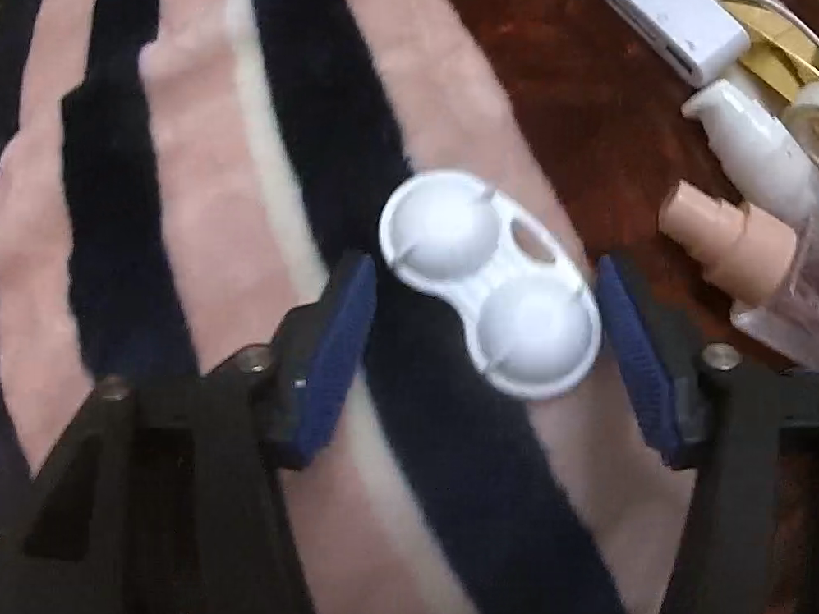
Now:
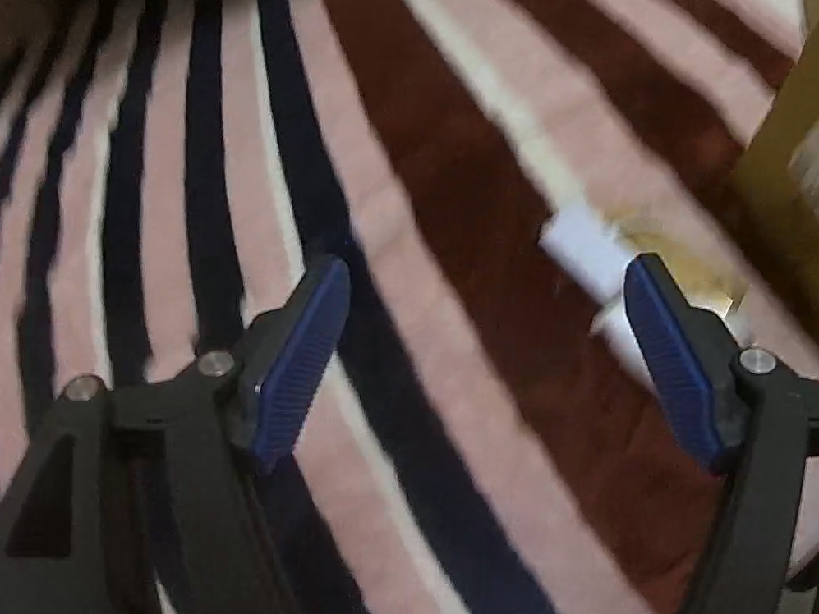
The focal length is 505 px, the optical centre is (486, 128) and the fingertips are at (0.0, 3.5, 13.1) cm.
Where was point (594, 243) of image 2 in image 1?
[680, 1]
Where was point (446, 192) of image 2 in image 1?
out of view
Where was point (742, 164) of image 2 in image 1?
out of view
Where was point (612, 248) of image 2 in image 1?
[706, 9]
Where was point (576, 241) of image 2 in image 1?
out of view
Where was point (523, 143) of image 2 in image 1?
out of view
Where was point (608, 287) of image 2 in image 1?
[702, 64]
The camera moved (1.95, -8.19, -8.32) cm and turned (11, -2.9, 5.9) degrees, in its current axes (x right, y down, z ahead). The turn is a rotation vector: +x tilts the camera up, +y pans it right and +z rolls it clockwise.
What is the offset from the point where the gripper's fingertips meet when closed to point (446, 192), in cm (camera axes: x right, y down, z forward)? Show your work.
Match in image 1: out of view, so can't triangulate
Estimated depth ≈ 29.0 cm
Right of the camera = (x − centre x) × depth / focal length = (446 − 486) × 29.0 / 505 = -2.3 cm
Down from the camera = (y − centre y) × depth / focal length = (192 − 128) × 29.0 / 505 = 3.7 cm
Offset = (right, down, depth) − fingertips = (-2.3, 3.7, 29.0) − (0.0, 3.5, 13.1) = (-2.3, 0.2, 15.9) cm
Between the fingers? no
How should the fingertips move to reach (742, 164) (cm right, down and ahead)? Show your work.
Match in image 1: out of view, so can't triangulate
Estimated depth ≈ 28.3 cm
Right of the camera ≈ 15.8 cm
Down from the camera ≈ 2.2 cm
Offset = (right, down, depth) − fingertips = (15.8, 2.2, 28.3) − (0.0, 3.5, 13.1) = (15.8, -1.3, 15.2) cm
Between the fingers? no
